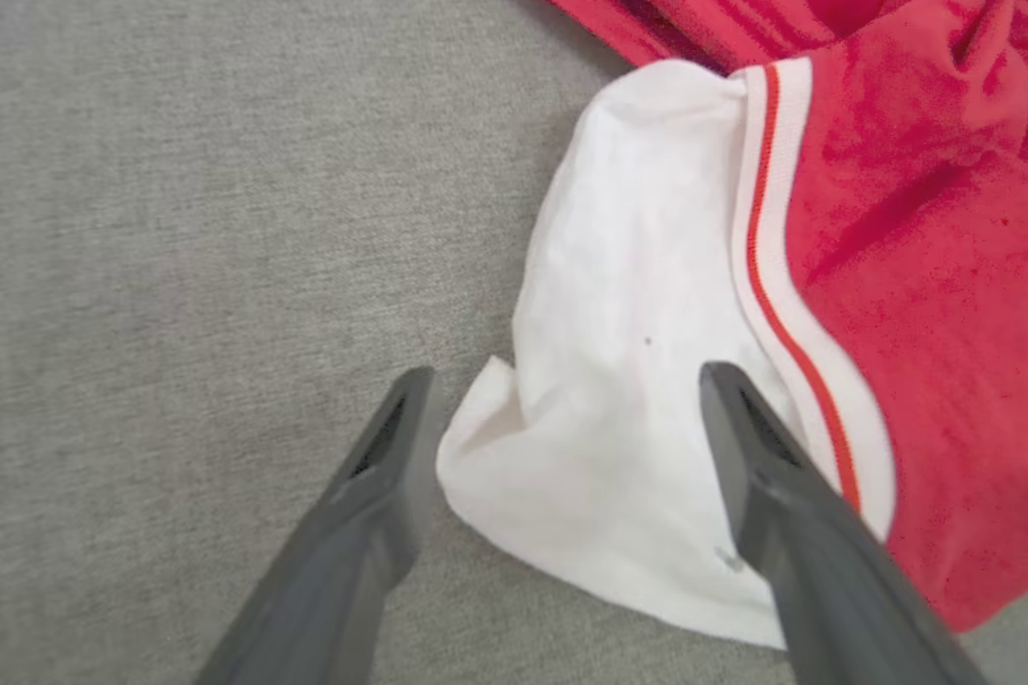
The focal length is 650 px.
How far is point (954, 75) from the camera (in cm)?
15.3
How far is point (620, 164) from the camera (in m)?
0.149
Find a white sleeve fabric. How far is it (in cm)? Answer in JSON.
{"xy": [576, 463], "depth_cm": 12.6}
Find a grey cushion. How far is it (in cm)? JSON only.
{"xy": [160, 94], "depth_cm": 16.3}
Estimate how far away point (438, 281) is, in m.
0.157
